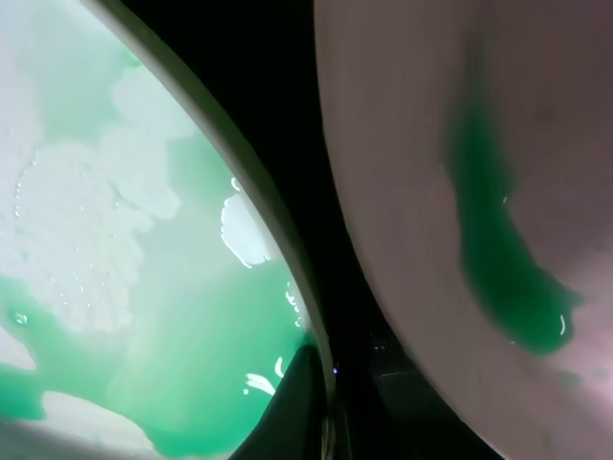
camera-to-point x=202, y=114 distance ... 83 millimetres
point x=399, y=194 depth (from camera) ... 77 millimetres
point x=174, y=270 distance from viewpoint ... 103 millimetres
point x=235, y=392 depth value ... 115 millimetres
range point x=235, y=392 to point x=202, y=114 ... 75 millimetres
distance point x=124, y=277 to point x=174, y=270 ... 17 millimetres
